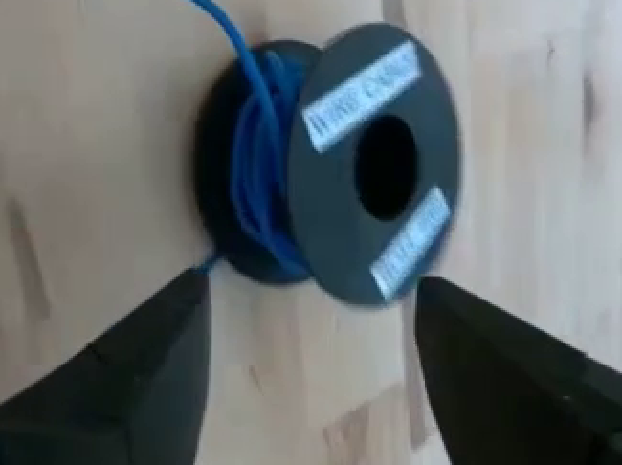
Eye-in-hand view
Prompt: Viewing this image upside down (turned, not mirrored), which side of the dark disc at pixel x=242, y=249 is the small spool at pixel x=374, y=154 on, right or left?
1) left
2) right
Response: 1

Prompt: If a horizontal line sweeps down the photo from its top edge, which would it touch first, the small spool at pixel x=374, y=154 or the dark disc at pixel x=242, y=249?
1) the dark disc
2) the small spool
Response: 2

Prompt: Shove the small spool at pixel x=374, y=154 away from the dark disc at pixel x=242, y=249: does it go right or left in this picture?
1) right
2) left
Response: 1

